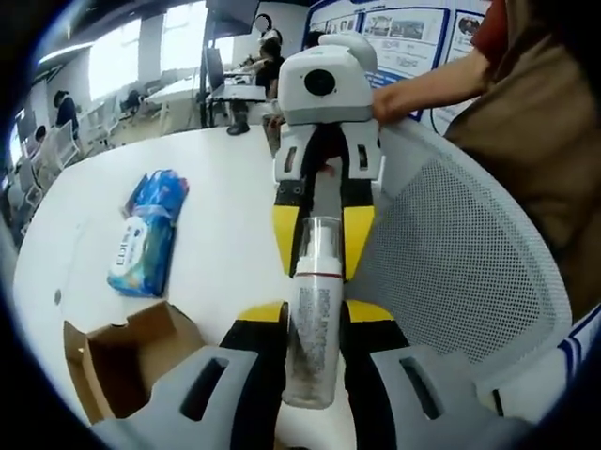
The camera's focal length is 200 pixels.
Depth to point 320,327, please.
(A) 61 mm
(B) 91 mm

B

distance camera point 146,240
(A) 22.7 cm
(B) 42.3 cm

A

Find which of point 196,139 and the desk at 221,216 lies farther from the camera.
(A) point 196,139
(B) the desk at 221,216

A

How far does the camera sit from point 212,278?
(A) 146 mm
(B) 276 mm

B

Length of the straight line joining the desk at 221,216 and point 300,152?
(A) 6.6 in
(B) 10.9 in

B

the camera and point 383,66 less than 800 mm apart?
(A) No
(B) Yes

A

